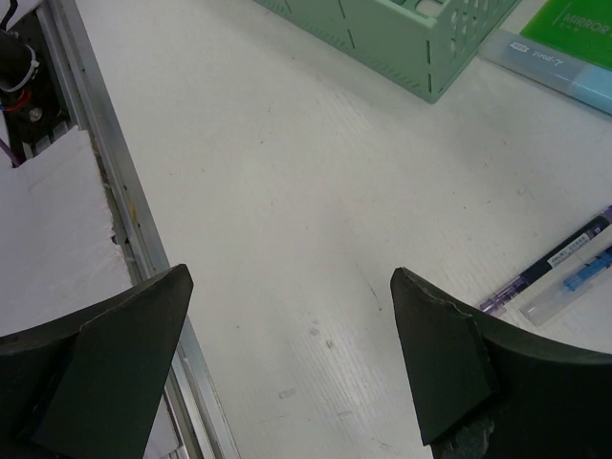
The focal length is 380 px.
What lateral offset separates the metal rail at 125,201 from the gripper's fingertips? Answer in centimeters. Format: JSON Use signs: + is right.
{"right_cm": -18.7}
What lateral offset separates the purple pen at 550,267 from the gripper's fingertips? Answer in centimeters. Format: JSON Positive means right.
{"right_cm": 16.8}
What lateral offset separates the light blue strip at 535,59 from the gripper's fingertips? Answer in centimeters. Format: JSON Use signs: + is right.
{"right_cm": 17.2}
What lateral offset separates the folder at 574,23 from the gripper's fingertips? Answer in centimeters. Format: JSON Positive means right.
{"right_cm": 20.1}
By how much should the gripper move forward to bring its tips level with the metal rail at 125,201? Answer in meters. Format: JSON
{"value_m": 0.196}
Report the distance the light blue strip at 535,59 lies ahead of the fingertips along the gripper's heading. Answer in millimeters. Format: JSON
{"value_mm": 189}
